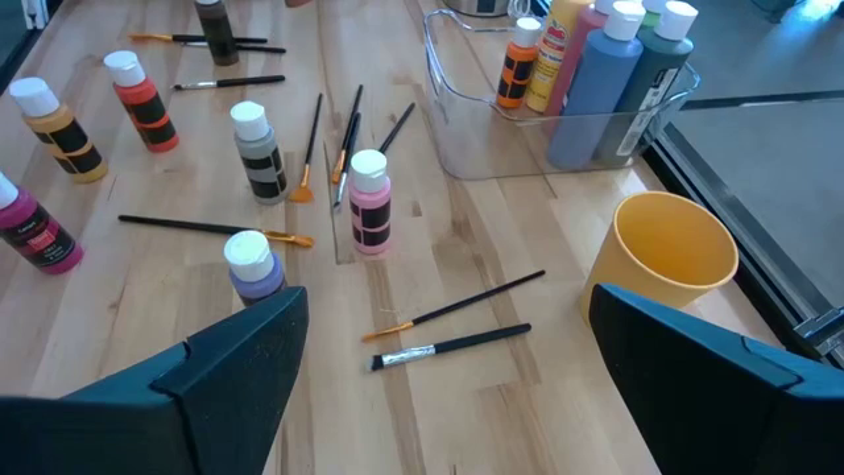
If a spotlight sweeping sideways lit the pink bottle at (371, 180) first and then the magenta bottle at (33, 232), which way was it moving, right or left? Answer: Left.
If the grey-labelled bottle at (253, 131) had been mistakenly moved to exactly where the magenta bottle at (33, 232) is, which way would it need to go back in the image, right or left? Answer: Right.
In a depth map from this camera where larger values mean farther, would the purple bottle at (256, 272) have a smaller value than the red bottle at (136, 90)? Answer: Yes.
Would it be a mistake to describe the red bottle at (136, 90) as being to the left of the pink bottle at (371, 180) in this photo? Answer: No.
